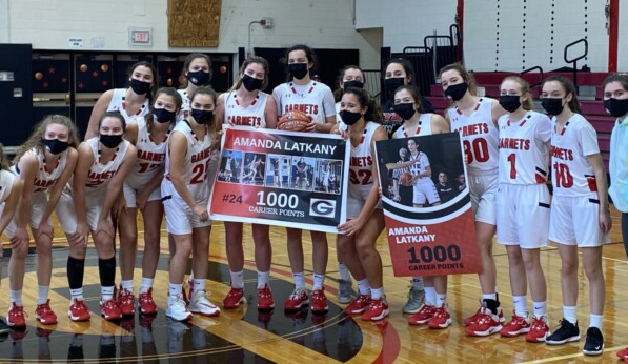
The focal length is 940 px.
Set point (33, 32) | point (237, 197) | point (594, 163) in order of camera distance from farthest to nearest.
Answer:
point (33, 32) → point (237, 197) → point (594, 163)

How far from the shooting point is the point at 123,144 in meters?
6.14

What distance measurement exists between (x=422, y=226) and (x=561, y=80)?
1261 mm

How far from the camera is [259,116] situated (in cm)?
658

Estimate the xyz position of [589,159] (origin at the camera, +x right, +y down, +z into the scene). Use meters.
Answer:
(1.57, -0.13, 5.40)

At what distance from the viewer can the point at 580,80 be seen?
609 inches

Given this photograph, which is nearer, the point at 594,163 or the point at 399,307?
the point at 594,163

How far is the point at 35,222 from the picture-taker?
6112mm

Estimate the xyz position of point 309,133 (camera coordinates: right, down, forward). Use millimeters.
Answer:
(-29, -334, 6438)

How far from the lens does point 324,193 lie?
251 inches

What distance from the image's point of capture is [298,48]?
666 cm

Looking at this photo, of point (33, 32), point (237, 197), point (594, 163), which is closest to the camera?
point (594, 163)

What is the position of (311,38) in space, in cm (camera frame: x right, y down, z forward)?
(-5, -315, 2070)

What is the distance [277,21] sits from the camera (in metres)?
20.2

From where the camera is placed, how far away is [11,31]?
693 inches

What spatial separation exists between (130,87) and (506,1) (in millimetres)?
11942

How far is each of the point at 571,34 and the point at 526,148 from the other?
11097 mm

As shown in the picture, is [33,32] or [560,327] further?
[33,32]

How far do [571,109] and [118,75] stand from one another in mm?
14489

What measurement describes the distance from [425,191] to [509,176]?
1.86 feet

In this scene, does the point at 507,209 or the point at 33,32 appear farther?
the point at 33,32

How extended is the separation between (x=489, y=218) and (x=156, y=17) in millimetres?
14139

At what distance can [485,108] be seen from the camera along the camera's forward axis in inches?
237
